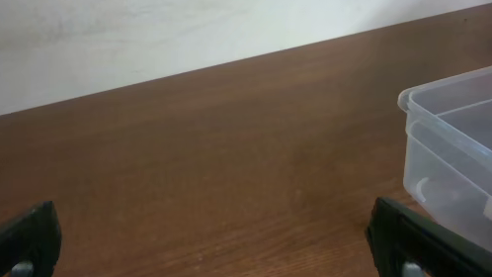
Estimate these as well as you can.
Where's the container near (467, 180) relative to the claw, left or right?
I'm going with right.
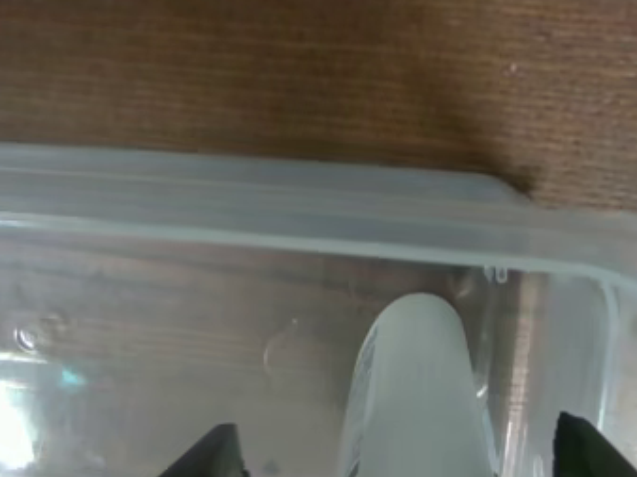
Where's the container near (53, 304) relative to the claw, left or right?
I'm going with left.
